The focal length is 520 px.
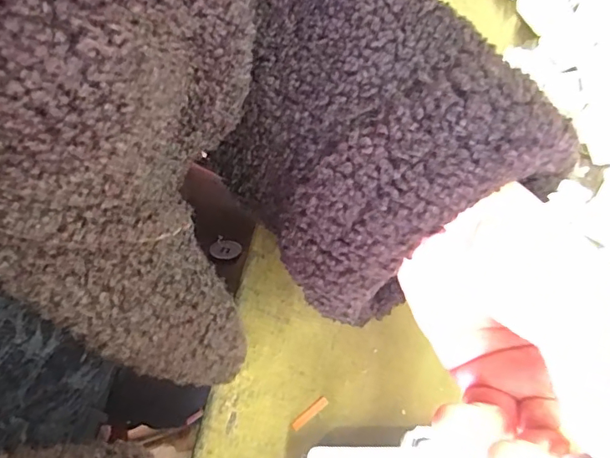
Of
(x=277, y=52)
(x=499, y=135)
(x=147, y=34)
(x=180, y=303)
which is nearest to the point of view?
(x=147, y=34)

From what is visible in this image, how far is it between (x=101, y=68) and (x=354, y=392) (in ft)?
0.65

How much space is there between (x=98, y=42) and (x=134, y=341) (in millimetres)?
104

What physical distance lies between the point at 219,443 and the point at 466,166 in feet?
0.60

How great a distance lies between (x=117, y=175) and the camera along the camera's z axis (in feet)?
0.53

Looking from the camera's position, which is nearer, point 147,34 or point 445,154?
point 147,34

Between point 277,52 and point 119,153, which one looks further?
point 277,52

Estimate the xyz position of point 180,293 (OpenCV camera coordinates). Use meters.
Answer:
(-0.048, 0.025, 0.199)

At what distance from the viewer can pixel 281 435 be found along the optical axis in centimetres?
26.2

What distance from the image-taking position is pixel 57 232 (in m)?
0.15

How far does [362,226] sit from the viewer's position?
0.19 m

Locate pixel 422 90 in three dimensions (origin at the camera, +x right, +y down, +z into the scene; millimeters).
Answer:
(43, -50, 188)

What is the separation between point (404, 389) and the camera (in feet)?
0.89

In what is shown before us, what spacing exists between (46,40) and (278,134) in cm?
10.7

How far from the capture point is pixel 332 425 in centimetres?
26.4

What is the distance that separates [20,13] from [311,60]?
11.8cm

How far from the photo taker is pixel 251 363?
0.886 feet

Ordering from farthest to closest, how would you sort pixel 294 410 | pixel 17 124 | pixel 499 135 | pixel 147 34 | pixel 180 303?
1. pixel 294 410
2. pixel 180 303
3. pixel 499 135
4. pixel 147 34
5. pixel 17 124

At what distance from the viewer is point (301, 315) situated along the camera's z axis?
0.28m

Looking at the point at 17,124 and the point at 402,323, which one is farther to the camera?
the point at 402,323

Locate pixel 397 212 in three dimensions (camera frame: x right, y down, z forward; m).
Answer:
(0.032, -0.006, 0.180)

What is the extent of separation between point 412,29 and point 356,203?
7.4 centimetres

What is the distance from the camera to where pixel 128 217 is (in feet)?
0.56
